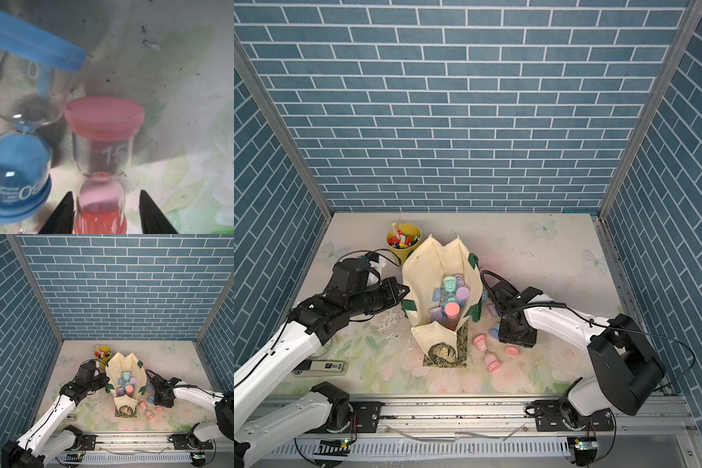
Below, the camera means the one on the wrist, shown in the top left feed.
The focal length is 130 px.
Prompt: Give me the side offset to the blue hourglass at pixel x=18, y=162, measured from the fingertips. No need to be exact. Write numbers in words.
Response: Fifty-two millimetres to the left

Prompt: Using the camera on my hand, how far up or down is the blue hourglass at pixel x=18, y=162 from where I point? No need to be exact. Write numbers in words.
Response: Thirty-one millimetres up

